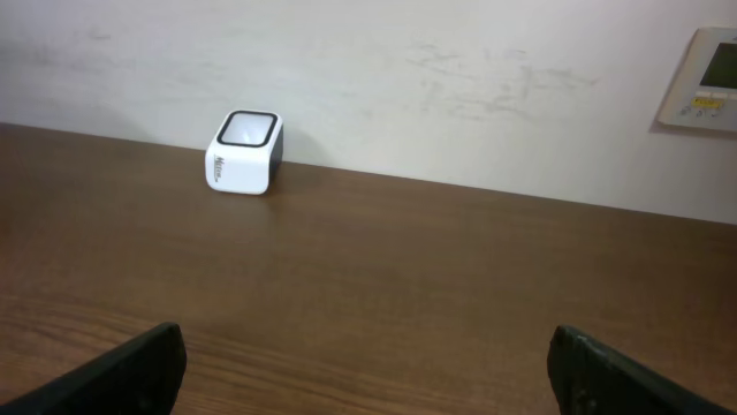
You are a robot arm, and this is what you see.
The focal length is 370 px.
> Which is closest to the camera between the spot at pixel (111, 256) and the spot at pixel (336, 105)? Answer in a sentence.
Measured from the camera, the closer of the spot at pixel (111, 256) and the spot at pixel (336, 105) is the spot at pixel (111, 256).
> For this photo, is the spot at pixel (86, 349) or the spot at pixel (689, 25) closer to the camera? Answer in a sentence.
Looking at the spot at pixel (86, 349) and the spot at pixel (689, 25), what sits nearer the lens is the spot at pixel (86, 349).
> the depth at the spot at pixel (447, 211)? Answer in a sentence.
The camera sees the spot at pixel (447, 211) at a depth of 546 millimeters.
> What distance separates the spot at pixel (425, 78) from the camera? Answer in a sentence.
The z-distance from the camera to the spot at pixel (425, 78) is 563 millimeters.
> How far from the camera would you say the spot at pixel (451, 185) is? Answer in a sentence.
In this image, the depth of the spot at pixel (451, 185) is roughly 631 millimeters.
